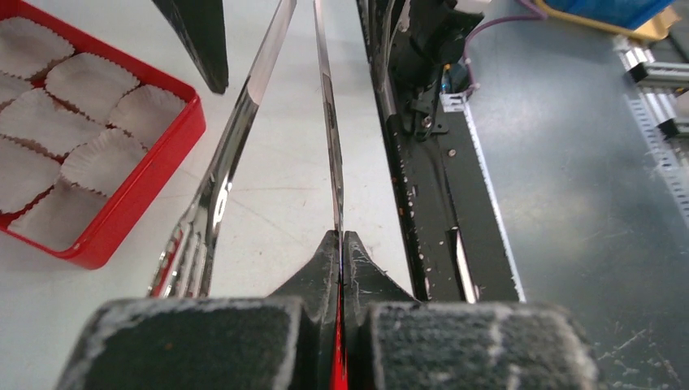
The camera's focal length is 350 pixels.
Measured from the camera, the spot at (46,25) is 377 mm away.
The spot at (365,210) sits 426 mm from the camera.
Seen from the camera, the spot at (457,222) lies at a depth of 445 mm.
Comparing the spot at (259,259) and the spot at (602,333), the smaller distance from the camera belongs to the spot at (259,259).
